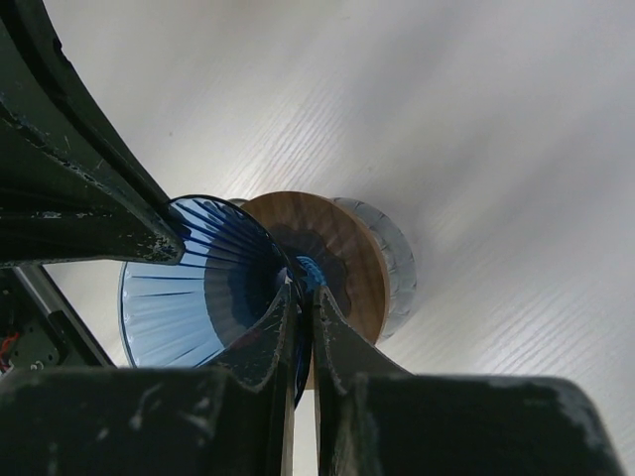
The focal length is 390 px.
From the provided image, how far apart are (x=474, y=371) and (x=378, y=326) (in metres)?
0.126

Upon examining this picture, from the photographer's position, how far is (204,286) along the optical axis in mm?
179

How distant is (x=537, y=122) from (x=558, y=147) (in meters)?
0.020

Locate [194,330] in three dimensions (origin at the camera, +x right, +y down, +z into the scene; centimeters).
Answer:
(-5.5, 4.1, 17.6)

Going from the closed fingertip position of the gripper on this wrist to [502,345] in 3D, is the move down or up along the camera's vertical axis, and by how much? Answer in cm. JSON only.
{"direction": "down", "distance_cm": 4.9}

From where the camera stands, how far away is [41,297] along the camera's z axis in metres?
0.423

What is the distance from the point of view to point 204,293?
17.9 centimetres

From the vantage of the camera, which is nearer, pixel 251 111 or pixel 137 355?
pixel 137 355

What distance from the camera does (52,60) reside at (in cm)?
11.1

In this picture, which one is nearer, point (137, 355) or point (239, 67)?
point (137, 355)

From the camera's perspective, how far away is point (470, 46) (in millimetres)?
251

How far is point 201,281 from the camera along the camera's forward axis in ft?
0.585

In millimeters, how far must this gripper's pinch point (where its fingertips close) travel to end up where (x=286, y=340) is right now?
58

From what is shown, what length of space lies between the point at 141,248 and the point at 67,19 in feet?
1.217

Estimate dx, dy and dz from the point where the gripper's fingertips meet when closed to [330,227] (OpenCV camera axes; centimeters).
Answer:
(1.0, -2.7, 3.3)

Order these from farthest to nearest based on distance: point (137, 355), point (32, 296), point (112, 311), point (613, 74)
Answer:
point (32, 296) → point (112, 311) → point (613, 74) → point (137, 355)

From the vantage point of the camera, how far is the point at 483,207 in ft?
0.833

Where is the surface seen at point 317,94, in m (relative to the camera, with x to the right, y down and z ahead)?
(0.000, -0.111, 0.292)

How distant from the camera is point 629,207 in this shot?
0.224m

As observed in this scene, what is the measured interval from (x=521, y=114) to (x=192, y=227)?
0.692 ft

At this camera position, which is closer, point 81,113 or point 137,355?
point 81,113

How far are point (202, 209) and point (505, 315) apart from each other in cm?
20.4

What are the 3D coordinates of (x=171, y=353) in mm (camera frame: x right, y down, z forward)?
(-64, 49, 169)

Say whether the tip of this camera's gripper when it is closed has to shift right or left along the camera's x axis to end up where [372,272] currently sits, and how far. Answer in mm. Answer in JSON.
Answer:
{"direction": "right", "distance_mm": 29}

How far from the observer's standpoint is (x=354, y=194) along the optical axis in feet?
0.938

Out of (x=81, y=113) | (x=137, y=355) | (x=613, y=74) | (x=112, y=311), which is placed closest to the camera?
(x=81, y=113)

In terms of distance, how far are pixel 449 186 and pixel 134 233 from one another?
19.8 centimetres
